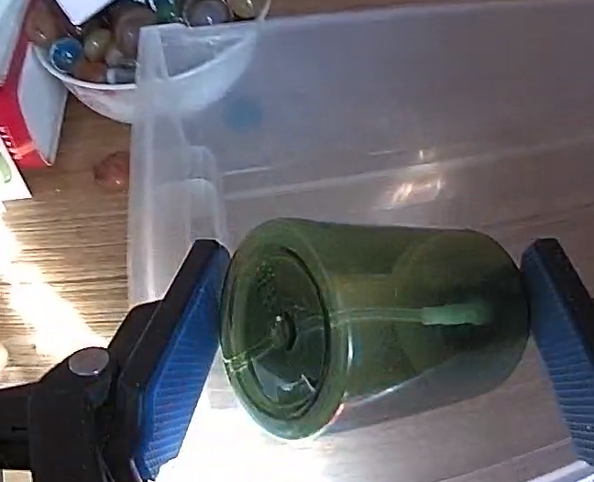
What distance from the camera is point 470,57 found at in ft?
0.663

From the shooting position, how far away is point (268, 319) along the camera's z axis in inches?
4.07

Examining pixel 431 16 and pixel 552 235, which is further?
pixel 552 235

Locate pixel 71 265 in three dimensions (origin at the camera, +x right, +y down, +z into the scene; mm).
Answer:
(-93, 14, 220)

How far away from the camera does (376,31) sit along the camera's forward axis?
18.6 cm

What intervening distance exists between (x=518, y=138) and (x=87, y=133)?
0.204 metres

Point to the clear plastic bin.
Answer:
[194, 84]

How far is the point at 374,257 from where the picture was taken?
100 millimetres

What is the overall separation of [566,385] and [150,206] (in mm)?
102

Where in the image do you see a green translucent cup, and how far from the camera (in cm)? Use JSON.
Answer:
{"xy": [368, 325], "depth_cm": 9.4}

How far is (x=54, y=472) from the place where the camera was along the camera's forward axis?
65 mm

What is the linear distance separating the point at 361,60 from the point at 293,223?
0.117 metres

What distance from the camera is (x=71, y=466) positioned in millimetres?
66

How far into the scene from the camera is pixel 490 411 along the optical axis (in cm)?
18.7

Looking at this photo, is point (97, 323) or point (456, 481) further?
point (97, 323)

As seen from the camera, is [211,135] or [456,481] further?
[211,135]

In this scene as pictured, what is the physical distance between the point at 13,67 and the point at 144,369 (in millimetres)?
173

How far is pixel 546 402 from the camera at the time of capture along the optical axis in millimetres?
185

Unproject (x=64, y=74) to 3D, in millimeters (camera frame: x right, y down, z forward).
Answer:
(-95, -61, 206)
